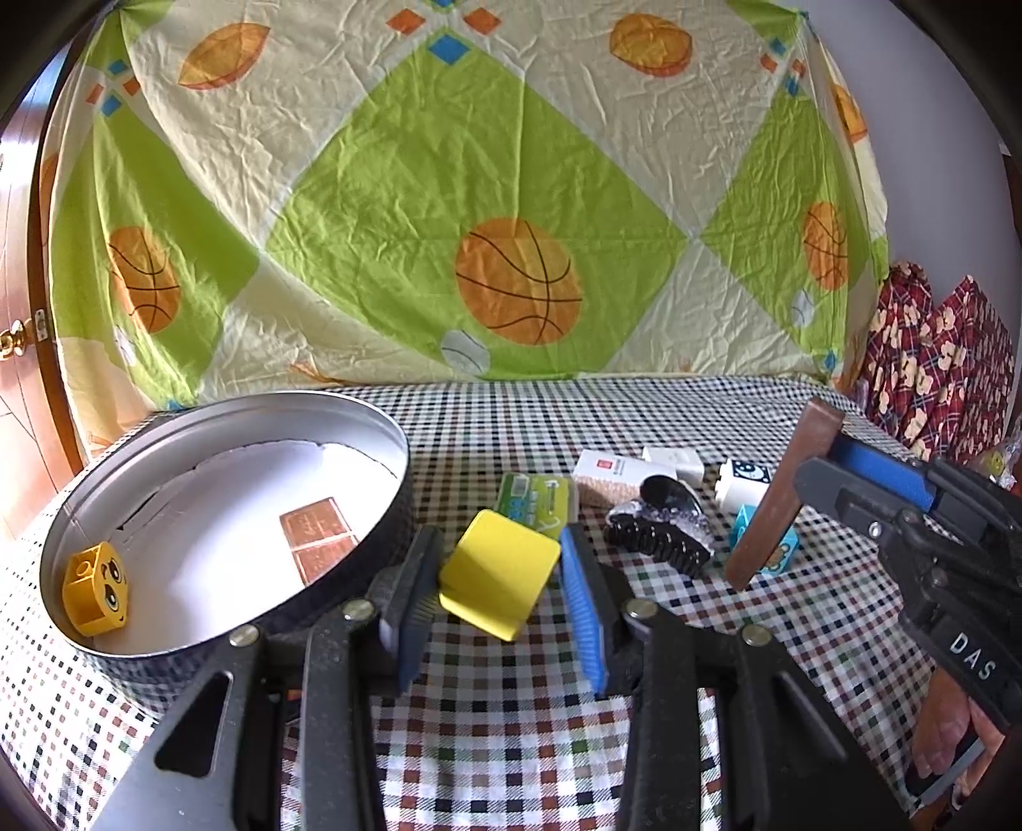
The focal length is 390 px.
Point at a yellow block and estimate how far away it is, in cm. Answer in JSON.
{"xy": [495, 575], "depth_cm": 10.6}
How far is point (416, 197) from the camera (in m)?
0.364
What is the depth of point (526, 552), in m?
0.111
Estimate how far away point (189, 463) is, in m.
0.268
